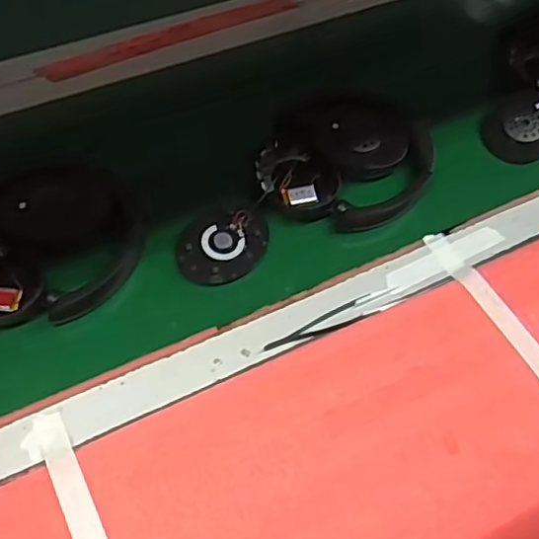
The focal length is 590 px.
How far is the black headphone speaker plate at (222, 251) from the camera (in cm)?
50.5
